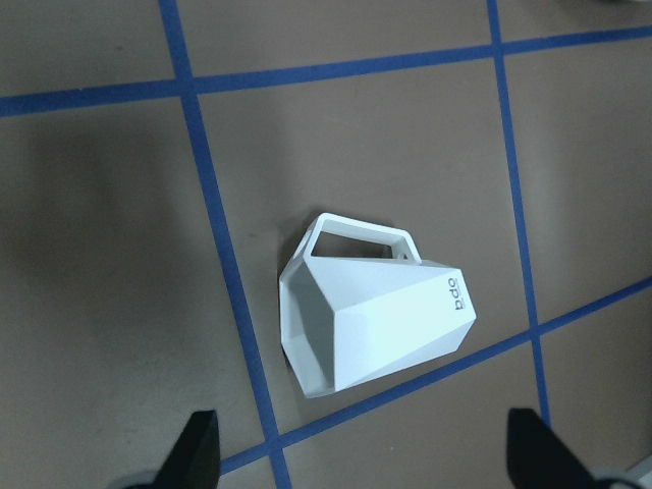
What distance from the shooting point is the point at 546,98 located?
39.0 centimetres

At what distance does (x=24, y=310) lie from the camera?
0.254m

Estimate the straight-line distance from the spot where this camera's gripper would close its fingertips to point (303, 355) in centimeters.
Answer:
14.0

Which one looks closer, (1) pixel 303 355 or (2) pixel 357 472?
(1) pixel 303 355

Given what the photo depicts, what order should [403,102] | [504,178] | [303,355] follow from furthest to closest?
[504,178] > [403,102] > [303,355]

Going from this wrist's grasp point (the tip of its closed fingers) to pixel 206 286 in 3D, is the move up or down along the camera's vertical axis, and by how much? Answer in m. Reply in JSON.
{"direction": "up", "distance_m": 0.032}

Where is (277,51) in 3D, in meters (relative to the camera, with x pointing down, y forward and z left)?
(-0.121, 0.297, 0.033)

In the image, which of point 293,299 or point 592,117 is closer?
point 293,299

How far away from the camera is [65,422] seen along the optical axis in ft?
0.875

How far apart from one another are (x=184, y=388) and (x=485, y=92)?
304 millimetres

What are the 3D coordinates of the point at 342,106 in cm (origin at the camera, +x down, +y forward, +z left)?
(-9.3, 31.8, -0.8)

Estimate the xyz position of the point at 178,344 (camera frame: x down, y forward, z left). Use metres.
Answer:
(0.062, 0.288, 0.093)

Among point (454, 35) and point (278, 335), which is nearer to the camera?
point (278, 335)

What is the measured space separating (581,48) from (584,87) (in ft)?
0.106

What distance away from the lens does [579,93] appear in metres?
0.405

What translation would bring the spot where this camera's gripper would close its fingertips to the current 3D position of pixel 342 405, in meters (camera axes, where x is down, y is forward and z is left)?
(0.058, 0.179, 0.003)

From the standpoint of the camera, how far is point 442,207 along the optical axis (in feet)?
1.176

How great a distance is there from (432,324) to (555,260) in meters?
0.192

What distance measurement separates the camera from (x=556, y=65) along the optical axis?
392mm

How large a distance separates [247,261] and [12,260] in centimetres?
12.6

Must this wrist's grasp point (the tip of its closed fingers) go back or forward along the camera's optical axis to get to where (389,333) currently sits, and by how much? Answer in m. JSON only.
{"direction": "forward", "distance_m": 0.104}

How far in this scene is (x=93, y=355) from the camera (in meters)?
0.270

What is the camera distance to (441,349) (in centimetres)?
29.8

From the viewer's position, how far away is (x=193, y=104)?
0.279 metres

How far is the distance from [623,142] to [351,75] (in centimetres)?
28.2

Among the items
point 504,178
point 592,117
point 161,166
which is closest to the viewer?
point 161,166

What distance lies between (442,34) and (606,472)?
44.4 centimetres
